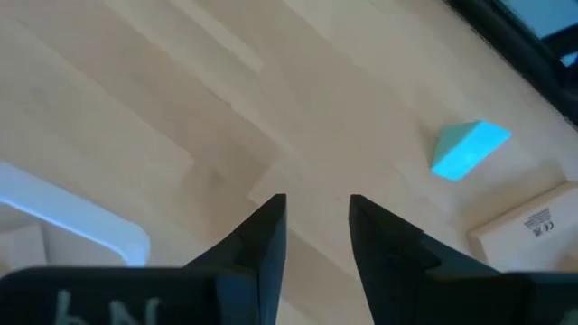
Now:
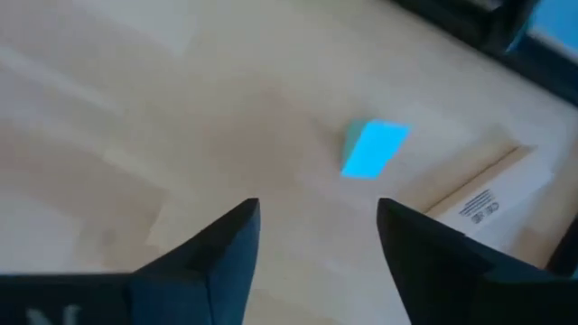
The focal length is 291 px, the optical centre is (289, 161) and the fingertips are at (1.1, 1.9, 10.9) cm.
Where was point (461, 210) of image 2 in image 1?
[526, 222]
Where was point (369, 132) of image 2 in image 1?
[479, 129]
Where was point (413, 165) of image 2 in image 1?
[489, 176]
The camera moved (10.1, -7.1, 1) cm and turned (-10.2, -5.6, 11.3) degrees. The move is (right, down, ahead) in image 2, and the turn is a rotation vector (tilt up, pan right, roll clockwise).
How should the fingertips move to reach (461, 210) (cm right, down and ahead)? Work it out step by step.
Same point in image 1: (526, 222)
Lens distortion: small
Without the rotation = (526, 222) rotated by (10.2, 5.6, -11.3) degrees = (578, 119)
Parallax in x = 578 − 461 = 117 px
Pixels from centre = 578 − 289 = 289 px
Depth = (focal length × move right − pixels from centre × move ahead) ÷ parallax = (291 × 10.1 − 289 × 1) ÷ 117 = (2939.1 − 289) ÷ 117 = 2650.1 ÷ 117 = 22.7 cm
Right of the camera ≈ 13.7 cm
Down from the camera ≈ 3.9 cm
From the fingertips = (right, down, depth) − fingertips = (13.7, 3.9, 22.7) − (1.1, 1.9, 10.9) = (12.6, 2.0, 11.8) cm
Between the fingers? no
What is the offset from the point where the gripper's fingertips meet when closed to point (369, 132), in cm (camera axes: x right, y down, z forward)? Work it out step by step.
Same point in image 1: (479, 129)
Lens distortion: small
Without the rotation = (479, 129) rotated by (10.2, 5.6, -11.3) degrees = (517, 26)
Parallax in x = 517 − 369 = 148 px
Pixels from centre = 517 − 289 = 228 px
Depth = (focal length × move right − pixels from centre × move ahead) ÷ parallax = (291 × 10.1 − 228 × 1) ÷ 148 = (2939.1 − 228) ÷ 148 = 2711.1 ÷ 148 = 18.3 cm
Right of the camera = (x − centre x) × depth ÷ focal length = (369 − 289) × 18.3 ÷ 291 = 5.0 cm
Down from the camera = (y − centre y) × depth ÷ focal length = (132 − 161) × 18.3 ÷ 291 = -1.8 cm
From the fingertips = (right, down, depth) − fingertips = (5.0, -1.8, 18.3) − (1.1, 1.9, 10.9) = (3.9, -3.7, 7.4) cm
Between the fingers? no
